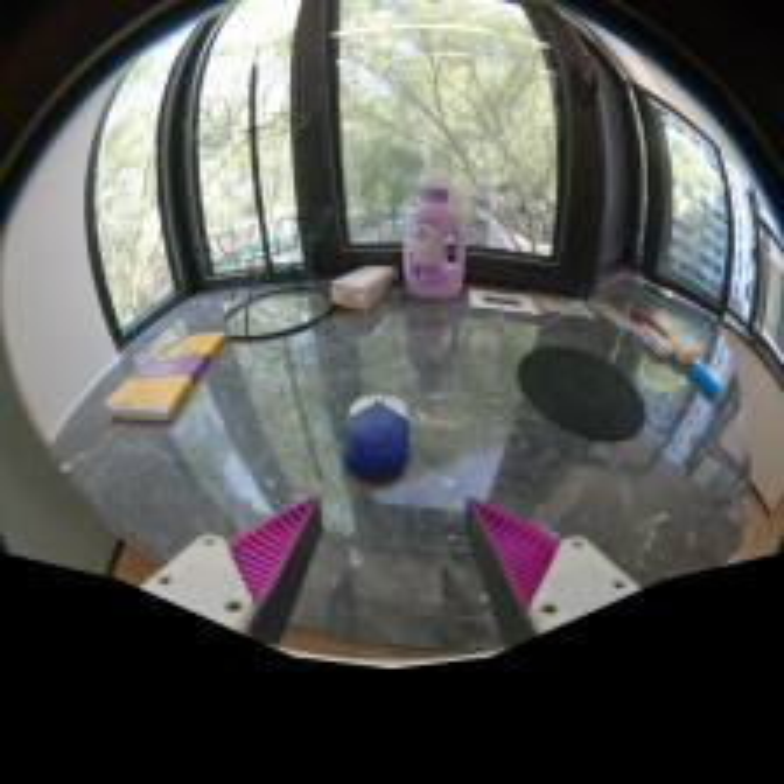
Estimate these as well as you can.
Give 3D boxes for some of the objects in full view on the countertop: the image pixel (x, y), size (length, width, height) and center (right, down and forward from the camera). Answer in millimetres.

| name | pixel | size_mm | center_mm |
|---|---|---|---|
| blue computer mouse | [379, 442] | [91, 61, 42] | [-14, 38, 306] |

